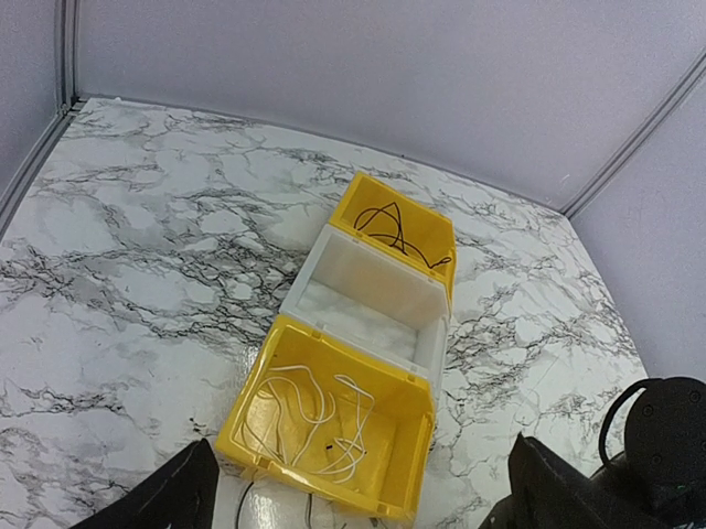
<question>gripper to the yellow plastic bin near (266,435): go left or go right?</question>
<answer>Left</answer>
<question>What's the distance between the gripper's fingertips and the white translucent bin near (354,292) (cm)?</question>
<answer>33.1 centimeters</answer>
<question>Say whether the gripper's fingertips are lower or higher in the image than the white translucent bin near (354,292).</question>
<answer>Lower</answer>
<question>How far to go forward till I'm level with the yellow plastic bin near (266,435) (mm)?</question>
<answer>147 millimeters</answer>
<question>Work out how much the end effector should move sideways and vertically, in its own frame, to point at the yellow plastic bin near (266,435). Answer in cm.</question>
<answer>8.3 centimeters to the left, 16.6 centimeters down</answer>
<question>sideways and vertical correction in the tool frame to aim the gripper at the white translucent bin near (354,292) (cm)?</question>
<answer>0.8 centimeters to the left, 11.0 centimeters down</answer>
